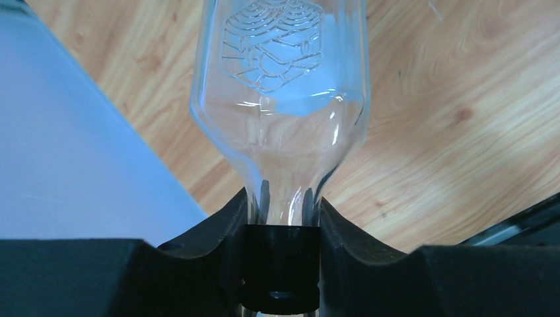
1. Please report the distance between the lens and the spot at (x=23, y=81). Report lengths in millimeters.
Around 414 millimeters.
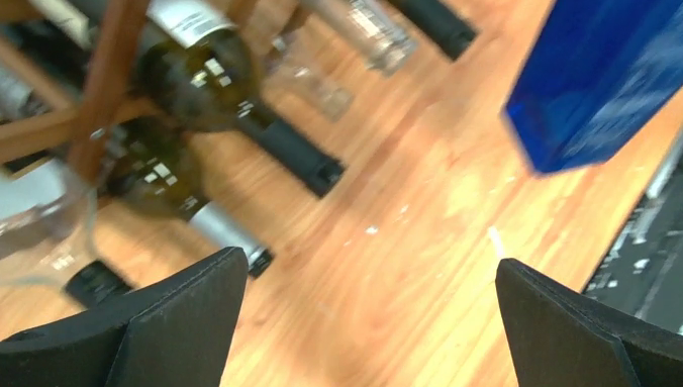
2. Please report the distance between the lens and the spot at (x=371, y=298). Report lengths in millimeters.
Around 440 millimeters.
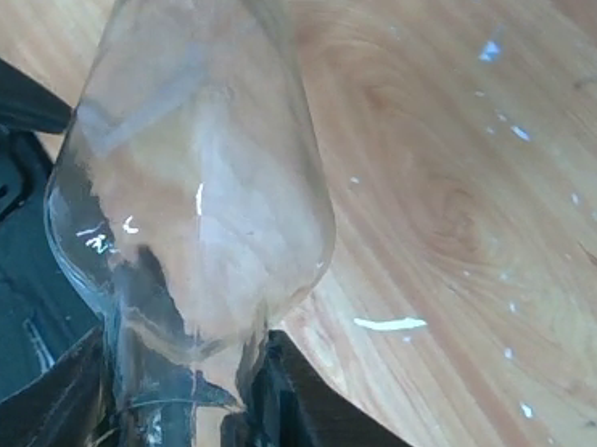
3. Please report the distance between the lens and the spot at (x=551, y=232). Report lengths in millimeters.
Around 322 millimeters.
